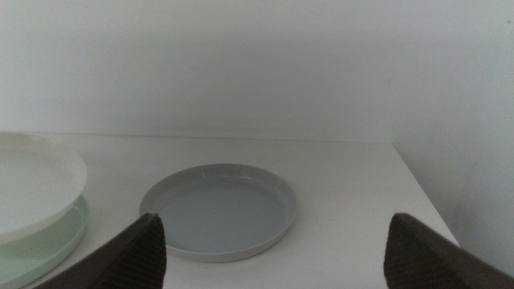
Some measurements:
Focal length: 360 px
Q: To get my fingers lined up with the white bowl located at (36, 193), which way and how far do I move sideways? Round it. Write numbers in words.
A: twenty-eight centimetres to the left
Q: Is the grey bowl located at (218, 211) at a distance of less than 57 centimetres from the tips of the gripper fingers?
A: yes
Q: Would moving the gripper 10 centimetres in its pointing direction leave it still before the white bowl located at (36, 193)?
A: yes
